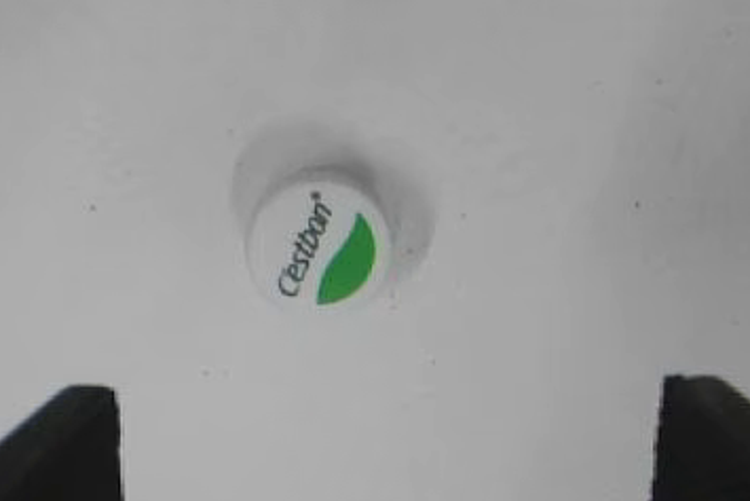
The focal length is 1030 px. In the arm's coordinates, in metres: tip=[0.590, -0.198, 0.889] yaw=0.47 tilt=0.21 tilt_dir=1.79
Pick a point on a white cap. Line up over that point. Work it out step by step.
White cap: pixel (320, 244)
Where the gripper would land: (362, 263)
Offset right in the image: about -0.009 m
Offset up in the image: about 0.005 m
Image right, in the arm's axes = (cos(yaw), sin(yaw)) = (cos(0.47), sin(0.47)) = (0.892, 0.453)
Image up, in the arm's axes = (-sin(yaw), cos(yaw)) = (-0.453, 0.892)
Move = offset right * image right + offset up * image up = -0.009 * (0.892, 0.453) + 0.005 * (-0.453, 0.892) = (-0.010, 0.000) m
Target = tip + move = (0.590, -0.198) + (-0.010, 0.000) = (0.580, -0.198) m
Length of the move = sqrt((-0.010)^2 + 0.000^2) = 0.010 m
Lined up before the move (within 0.02 m)? 0.010 < 0.02, so yes
